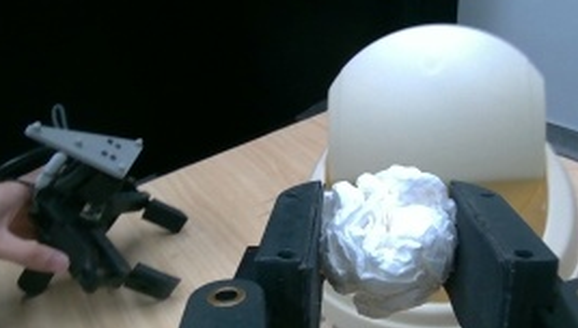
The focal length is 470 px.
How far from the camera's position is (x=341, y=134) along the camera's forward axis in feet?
0.660

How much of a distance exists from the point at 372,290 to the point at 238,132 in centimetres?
119.6

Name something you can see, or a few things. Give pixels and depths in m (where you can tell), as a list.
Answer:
- bin (443,288)
- paper ball (389,236): 0.089 m

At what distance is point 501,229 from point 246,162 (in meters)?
0.539

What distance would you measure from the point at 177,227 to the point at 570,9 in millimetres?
1454

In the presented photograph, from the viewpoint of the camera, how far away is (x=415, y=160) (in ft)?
0.607

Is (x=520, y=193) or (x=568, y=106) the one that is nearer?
(x=520, y=193)

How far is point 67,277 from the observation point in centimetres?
46.9

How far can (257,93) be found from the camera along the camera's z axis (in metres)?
1.269

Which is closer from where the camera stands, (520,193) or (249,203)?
(520,193)

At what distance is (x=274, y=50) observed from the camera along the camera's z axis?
1.261m

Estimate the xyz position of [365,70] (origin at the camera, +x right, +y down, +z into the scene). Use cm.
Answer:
(3.3, -4.0, 19.9)

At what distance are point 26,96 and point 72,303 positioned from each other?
0.645m

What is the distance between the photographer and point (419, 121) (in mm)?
183

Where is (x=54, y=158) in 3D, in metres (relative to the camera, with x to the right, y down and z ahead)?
(-0.178, -0.003, 0.384)

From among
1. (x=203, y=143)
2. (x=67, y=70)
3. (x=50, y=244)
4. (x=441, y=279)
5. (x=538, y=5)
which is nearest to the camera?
(x=441, y=279)

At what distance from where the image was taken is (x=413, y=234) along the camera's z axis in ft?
0.286

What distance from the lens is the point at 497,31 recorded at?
164.2 centimetres
